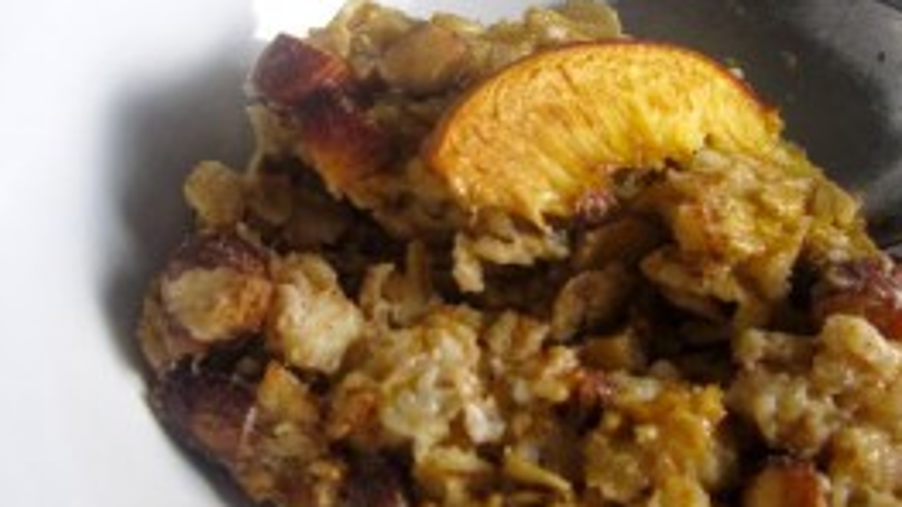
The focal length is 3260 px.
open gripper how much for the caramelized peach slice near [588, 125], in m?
0.021 meters.
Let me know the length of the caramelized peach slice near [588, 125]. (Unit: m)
0.046 meters.
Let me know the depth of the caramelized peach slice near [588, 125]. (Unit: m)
0.450 meters.
